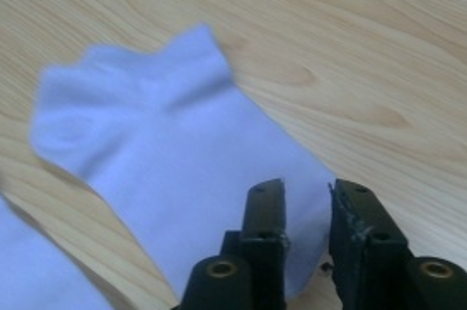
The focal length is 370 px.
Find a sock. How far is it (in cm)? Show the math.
Pixel: (149, 125)
Opposite edges: (126, 226), (251, 103)
Apparent span = √((251 − 126)² + (226 − 103)²) = 175 px
True span ≈ 8.1 cm
Depth = focal length × true span ÷ apparent span = 370 × 8.1 ÷ 175 = 17.1 cm
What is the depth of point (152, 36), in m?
0.20
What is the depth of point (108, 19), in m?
0.20
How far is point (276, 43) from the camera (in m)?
0.20
